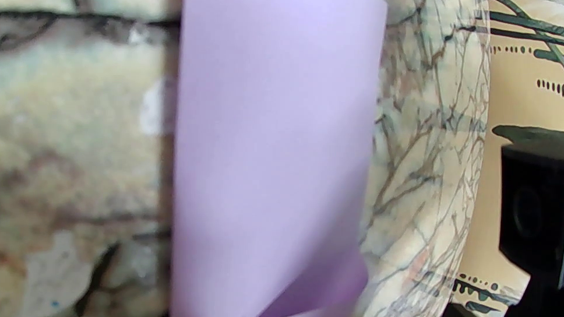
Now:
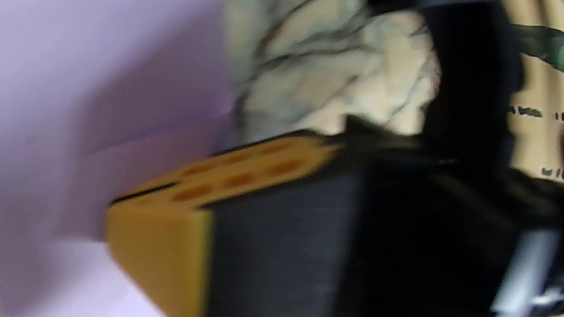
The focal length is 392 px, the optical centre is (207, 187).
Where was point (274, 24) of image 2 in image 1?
[390, 174]
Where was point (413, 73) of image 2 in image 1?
[456, 185]
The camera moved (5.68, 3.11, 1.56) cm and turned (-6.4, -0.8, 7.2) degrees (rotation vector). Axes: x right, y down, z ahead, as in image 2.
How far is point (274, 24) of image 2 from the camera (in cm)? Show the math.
Same point in image 1: (390, 174)
Lens distortion: too large to triangulate
Depth ≈ 14.6 cm
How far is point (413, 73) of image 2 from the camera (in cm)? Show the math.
Same point in image 1: (456, 185)
Lens distortion: too large to triangulate
Depth ≈ 27.8 cm
